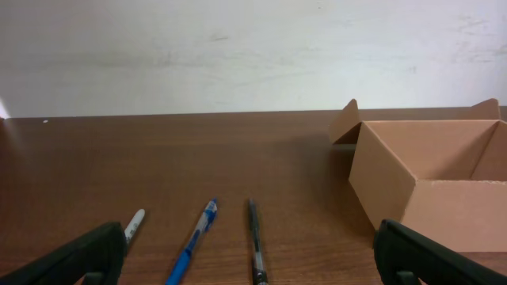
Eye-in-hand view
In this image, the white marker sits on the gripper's left.
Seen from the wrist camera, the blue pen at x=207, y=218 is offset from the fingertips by six centimetres left.
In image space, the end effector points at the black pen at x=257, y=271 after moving down.
